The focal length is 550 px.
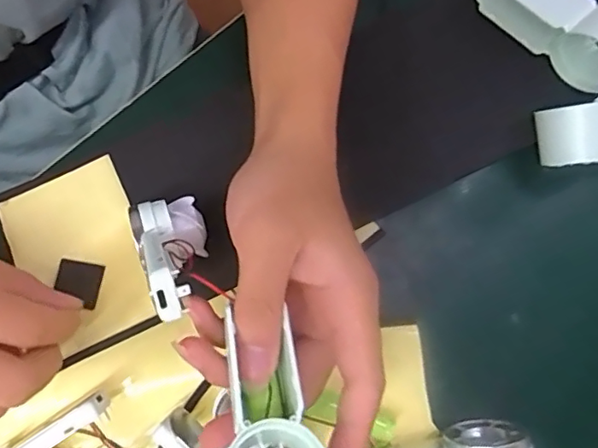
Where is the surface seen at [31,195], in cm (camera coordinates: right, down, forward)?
(-16.4, -1.8, 32.2)

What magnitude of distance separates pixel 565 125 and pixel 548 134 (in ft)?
0.039

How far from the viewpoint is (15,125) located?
39.8 centimetres

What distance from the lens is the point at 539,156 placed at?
33.5 cm

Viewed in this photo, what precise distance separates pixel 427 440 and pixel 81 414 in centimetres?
17.9

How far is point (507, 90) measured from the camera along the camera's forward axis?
347 millimetres

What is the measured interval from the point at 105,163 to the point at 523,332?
0.853ft

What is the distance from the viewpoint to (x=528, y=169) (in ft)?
1.126

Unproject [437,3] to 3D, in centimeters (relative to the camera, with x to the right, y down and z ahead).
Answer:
(8.7, -14.2, 35.9)

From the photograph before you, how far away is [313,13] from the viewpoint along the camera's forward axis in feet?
0.941

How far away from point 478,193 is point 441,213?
2.6cm

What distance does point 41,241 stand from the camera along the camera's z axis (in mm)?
317

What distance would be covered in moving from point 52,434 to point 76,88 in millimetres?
258

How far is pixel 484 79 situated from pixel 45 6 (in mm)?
274

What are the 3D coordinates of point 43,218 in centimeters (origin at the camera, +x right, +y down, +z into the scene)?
(-15.5, -0.4, 32.0)

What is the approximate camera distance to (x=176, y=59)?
0.469 meters

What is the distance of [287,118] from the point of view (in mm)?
271

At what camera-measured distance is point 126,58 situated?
0.429 m
